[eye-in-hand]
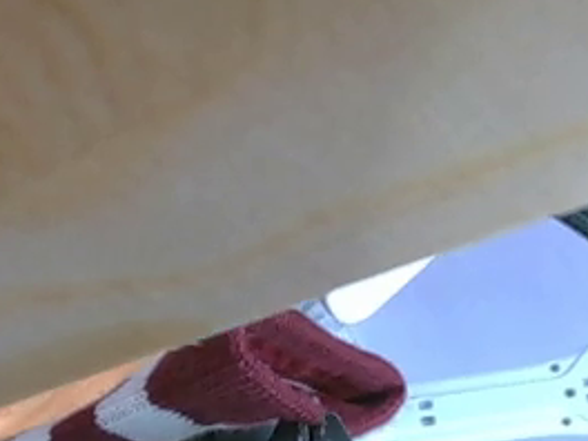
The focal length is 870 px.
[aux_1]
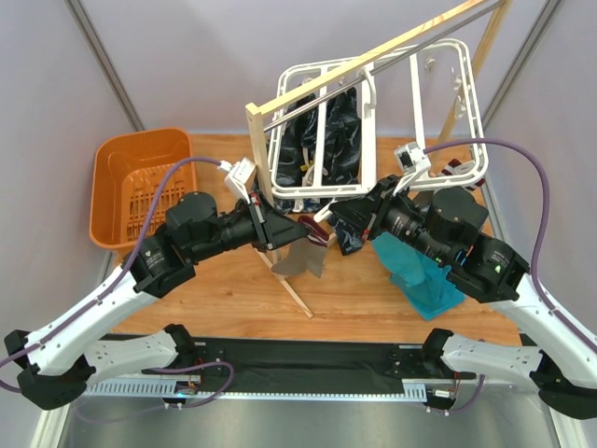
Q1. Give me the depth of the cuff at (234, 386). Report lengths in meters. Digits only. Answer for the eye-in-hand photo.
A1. 0.129

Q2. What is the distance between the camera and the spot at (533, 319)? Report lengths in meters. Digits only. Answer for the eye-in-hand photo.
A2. 0.772

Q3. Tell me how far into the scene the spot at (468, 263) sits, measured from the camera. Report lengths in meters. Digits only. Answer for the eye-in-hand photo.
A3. 0.801

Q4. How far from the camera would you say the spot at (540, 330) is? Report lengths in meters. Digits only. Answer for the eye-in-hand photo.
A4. 0.769

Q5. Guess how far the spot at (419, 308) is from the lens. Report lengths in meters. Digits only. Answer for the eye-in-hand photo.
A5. 0.843

